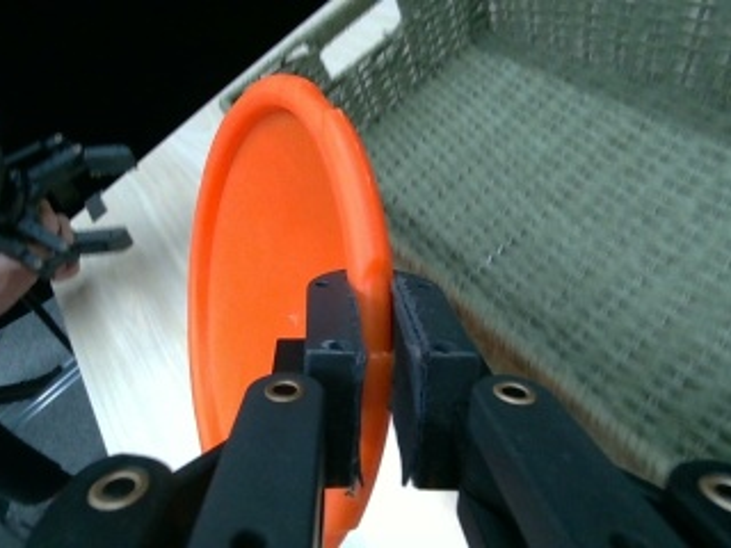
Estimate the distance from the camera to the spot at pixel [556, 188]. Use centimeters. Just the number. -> 36.4
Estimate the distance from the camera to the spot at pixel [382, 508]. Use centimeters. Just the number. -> 29.7
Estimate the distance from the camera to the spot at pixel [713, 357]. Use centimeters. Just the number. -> 27.9
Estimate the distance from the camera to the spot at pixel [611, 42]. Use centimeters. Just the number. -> 38.6
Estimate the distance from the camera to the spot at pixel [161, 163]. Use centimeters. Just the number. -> 56.8
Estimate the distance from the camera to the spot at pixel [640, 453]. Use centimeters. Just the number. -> 26.5
